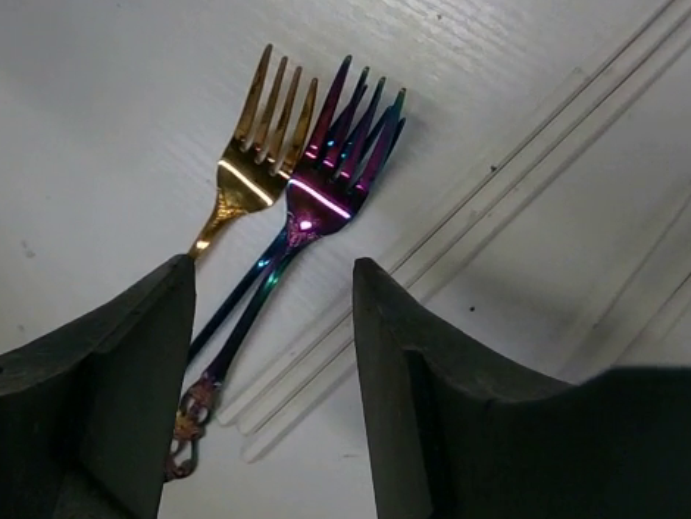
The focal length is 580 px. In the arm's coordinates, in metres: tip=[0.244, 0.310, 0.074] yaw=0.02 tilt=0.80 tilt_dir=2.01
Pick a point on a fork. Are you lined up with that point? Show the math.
Fork: at (253, 171)
Spot straight below the gripper: (336, 230)
Gap right in the picture: about -0.033 m
Gap up in the picture: about 0.019 m
Picture right, in the arm's axes = (cos(yaw), sin(yaw)) = (cos(0.02), sin(0.02)) = (1.000, 0.020)
Picture up, in the arm's axes = (-sin(yaw), cos(yaw)) = (-0.020, 1.000)
Move = gap right * picture right + gap up * picture up = -0.033 * (1.000, 0.020) + 0.019 * (-0.020, 1.000) = (-0.033, 0.018) m
Target = tip + move = (0.244, 0.310) + (-0.033, 0.018) = (0.211, 0.328) m
Distance to move = sqrt((-0.033)^2 + 0.018^2) = 0.038 m
Lined up (within 0.02 m)? 0.038 >= 0.02, so no
